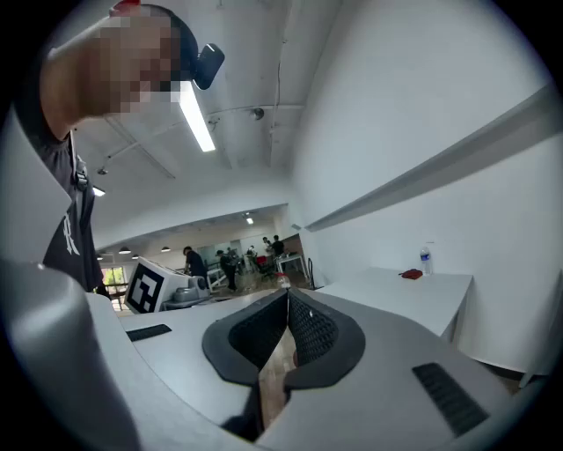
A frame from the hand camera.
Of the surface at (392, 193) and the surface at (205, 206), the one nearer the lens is the surface at (392, 193).
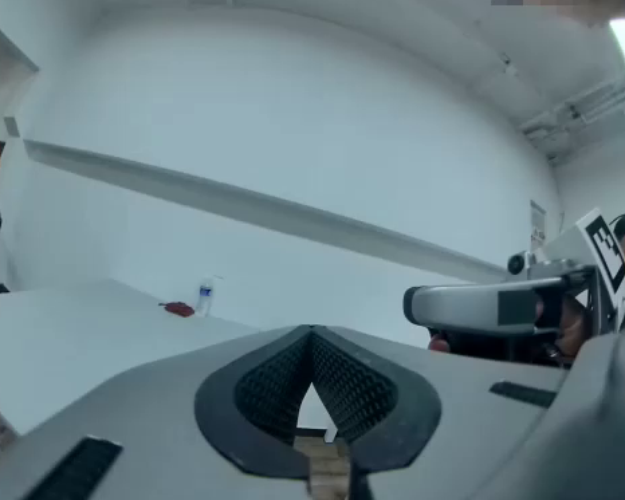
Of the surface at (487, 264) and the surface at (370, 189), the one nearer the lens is the surface at (370, 189).
